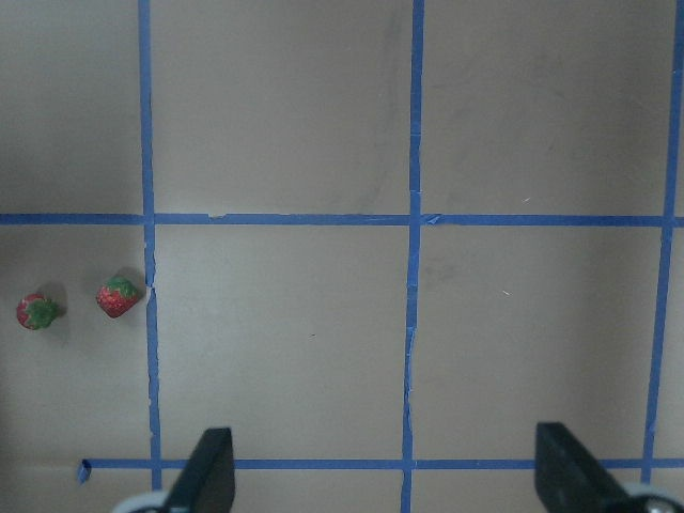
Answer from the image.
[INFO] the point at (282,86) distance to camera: 441mm
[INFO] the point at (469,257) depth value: 462mm
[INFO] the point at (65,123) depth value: 444mm
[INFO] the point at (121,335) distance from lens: 469mm
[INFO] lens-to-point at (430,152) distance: 449mm
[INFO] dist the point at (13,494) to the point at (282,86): 477mm
